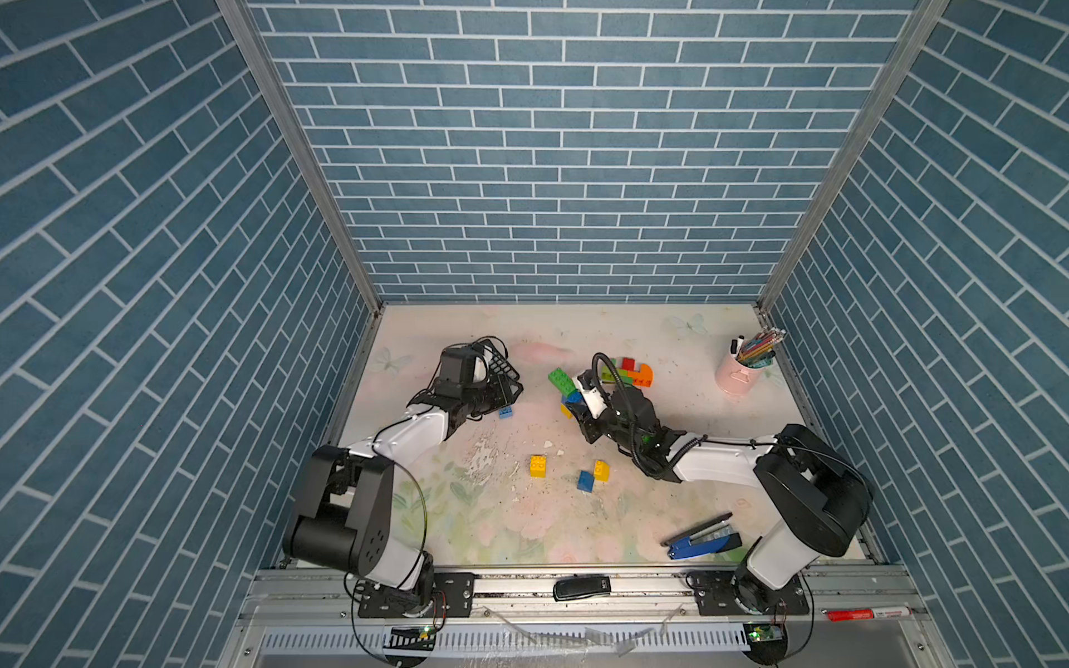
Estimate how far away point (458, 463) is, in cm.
92.0
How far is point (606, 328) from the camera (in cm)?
118.4
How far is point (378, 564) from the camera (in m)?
0.474
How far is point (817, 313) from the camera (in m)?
1.044
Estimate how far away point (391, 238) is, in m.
1.088
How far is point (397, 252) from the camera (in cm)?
112.2
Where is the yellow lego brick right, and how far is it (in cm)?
(602, 472), 89.1 cm
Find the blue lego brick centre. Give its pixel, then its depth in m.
(586, 481), 0.873 m
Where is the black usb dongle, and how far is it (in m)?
(588, 585), 0.733 m
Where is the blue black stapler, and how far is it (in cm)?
(702, 540), 79.6 cm
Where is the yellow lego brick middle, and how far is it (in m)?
(537, 468), 0.876 m
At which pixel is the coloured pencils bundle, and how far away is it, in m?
(757, 352), 0.968 m
